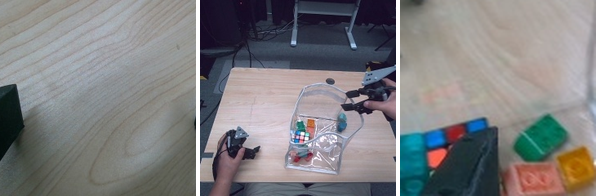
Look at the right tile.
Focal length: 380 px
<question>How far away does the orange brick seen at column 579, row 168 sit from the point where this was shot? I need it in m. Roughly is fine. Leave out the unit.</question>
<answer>0.34</answer>
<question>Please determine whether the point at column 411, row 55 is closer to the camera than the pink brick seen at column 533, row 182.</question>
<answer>no</answer>
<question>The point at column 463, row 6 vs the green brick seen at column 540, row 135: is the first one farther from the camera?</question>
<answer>yes</answer>
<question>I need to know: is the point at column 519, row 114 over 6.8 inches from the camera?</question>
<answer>yes</answer>
